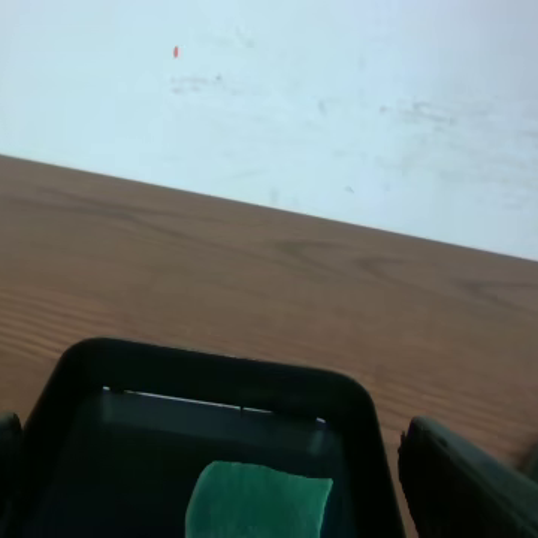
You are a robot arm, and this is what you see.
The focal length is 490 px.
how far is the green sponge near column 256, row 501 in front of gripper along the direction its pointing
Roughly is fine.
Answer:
Approx. 9 centimetres.
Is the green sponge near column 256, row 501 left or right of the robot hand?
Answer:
Should be right.
